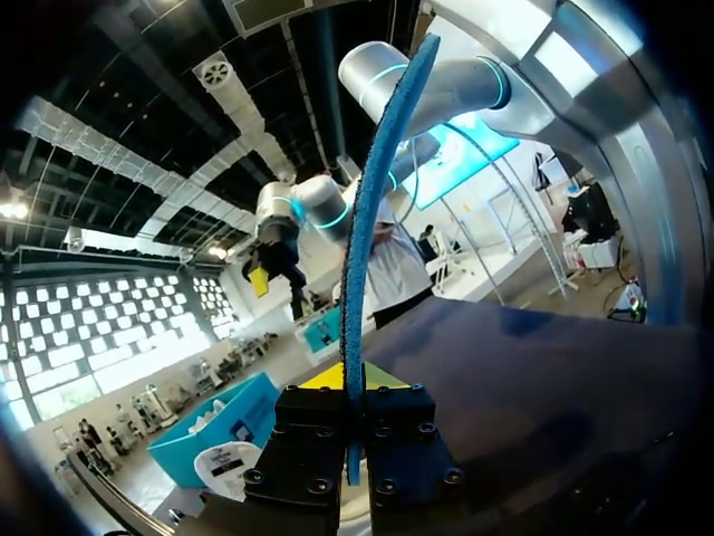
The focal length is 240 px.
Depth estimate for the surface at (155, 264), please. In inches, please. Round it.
217 in
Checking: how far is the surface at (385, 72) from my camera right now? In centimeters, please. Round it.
26 cm
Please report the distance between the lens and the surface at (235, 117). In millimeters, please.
3059 mm
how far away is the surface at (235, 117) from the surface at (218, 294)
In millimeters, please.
6026 mm
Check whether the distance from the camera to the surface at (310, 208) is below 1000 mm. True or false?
true
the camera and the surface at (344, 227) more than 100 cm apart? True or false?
false
